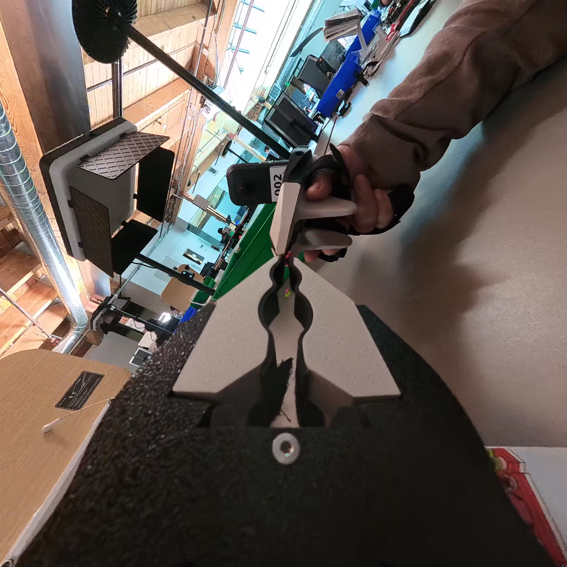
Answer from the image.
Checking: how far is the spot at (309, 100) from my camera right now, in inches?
That's 130.6in.

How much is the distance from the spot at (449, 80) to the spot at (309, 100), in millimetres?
Best guess: 3935mm.

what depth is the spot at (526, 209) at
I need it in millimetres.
Somewhere near 150mm.

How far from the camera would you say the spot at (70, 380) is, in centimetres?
Looks like 44.4cm.

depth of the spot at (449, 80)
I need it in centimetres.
Close to 19.7cm.

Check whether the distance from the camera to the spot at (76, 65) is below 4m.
Yes.

